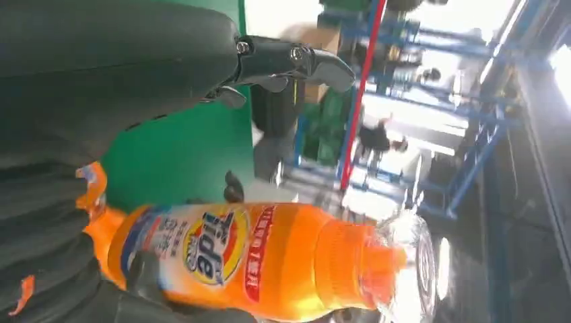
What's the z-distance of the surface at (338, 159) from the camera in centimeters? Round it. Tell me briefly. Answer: In camera coordinates, the surface at (338, 159) has a depth of 326 cm.
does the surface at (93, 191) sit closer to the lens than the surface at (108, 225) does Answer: yep
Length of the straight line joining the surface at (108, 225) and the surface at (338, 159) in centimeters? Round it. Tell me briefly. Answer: The surface at (338, 159) lies at a distance from the surface at (108, 225) of about 294 cm.
